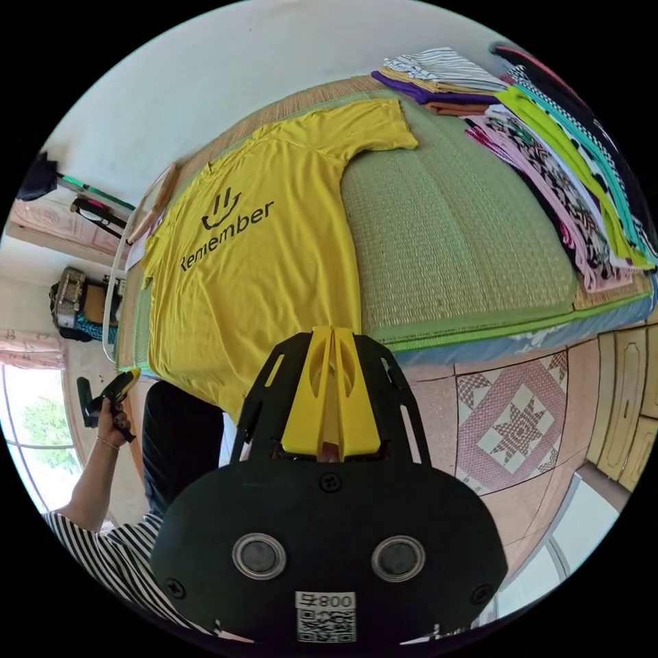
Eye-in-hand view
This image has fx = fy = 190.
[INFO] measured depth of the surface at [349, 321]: 9.4 inches
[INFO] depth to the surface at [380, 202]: 10.2 inches
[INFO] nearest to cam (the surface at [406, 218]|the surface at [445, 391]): The surface at [406, 218]
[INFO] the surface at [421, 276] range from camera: 8.9 inches
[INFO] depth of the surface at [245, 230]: 13.7 inches
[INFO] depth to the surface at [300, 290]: 10.6 inches
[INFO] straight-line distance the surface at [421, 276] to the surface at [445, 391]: 26.8 inches
